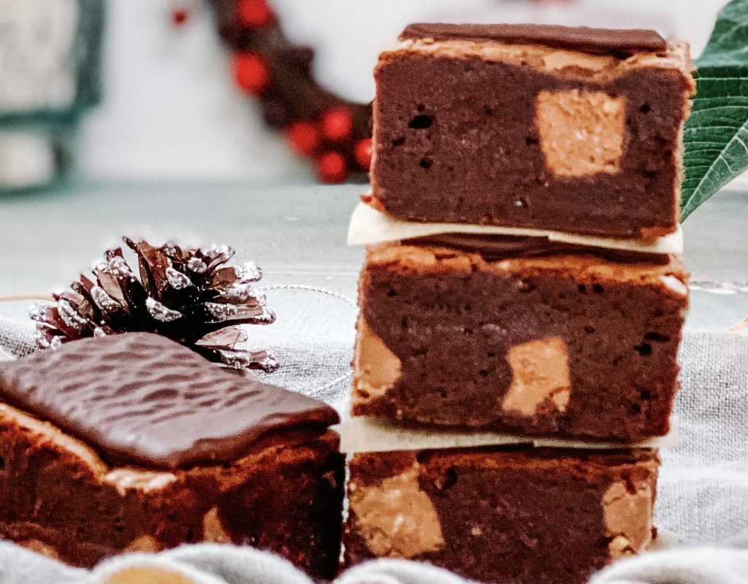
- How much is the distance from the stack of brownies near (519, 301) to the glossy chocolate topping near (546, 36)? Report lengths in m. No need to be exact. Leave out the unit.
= 0.05
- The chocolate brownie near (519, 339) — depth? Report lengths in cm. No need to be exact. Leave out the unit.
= 25
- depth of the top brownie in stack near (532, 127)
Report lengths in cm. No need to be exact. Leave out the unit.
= 25
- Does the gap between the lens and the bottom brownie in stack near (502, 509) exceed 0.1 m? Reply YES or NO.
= YES
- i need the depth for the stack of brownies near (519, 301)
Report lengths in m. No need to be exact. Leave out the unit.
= 0.25
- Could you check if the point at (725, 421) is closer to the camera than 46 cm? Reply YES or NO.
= YES
